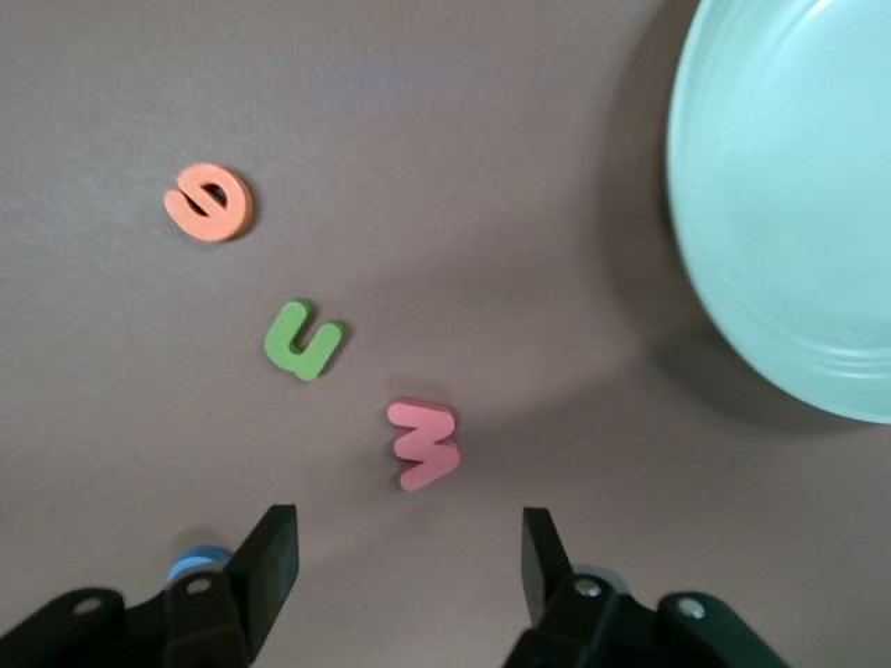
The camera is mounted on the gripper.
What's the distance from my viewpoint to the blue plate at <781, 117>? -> around 18.5 cm
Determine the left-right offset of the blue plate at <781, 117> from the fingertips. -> right 12.7 cm
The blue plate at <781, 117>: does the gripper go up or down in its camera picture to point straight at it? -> up
